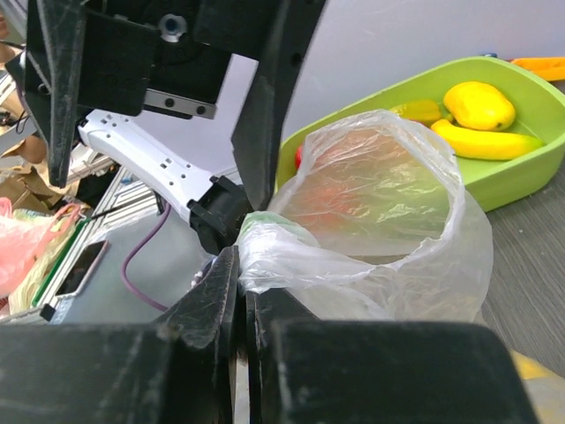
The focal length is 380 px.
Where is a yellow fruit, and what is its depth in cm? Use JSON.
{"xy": [477, 103], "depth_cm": 52.8}
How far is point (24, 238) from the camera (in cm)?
120.8
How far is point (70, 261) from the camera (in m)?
0.90
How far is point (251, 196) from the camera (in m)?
0.19
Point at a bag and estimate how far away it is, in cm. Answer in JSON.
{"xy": [360, 203], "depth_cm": 18.7}
